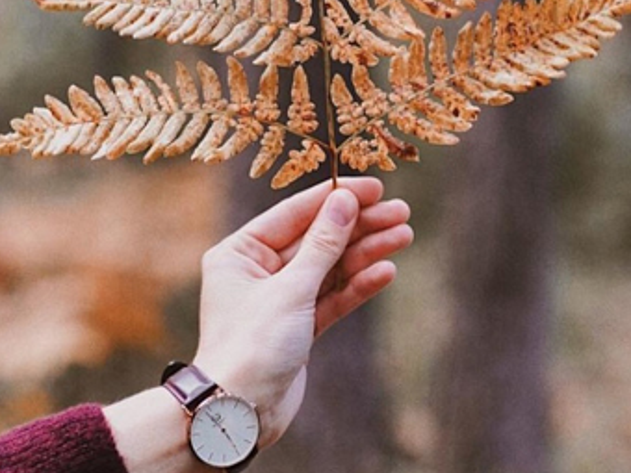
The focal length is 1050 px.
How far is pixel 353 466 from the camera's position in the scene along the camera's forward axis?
211 inches

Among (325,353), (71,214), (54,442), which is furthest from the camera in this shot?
(71,214)

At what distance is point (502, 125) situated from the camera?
19.5ft

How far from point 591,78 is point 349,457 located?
27.2 ft

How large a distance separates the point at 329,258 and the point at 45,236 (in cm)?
592

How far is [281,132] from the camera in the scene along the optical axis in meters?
1.63

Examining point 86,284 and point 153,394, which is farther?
point 86,284

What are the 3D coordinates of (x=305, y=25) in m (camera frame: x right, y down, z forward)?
(-0.02, -0.33, 1.63)

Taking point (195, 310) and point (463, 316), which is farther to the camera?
point (195, 310)

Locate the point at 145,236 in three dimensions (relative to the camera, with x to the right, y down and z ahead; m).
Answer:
(-1.27, 0.00, 7.88)

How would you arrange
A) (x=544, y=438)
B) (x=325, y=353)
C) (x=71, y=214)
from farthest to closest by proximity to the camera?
(x=71, y=214)
(x=544, y=438)
(x=325, y=353)

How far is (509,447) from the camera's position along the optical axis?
610 cm

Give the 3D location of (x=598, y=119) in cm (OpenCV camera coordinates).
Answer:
(318, -131, 1176)

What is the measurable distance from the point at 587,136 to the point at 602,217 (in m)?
0.96

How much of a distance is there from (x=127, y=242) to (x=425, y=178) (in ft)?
12.4

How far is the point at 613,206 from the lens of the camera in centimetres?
1141

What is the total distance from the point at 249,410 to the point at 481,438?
4619 millimetres

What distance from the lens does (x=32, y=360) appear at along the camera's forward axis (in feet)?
18.0

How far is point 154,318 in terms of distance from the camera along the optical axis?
6677mm

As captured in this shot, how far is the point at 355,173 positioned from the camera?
449 centimetres

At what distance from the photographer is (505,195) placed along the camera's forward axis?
6138 mm

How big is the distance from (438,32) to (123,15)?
0.46 m

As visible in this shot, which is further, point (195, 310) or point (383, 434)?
point (195, 310)
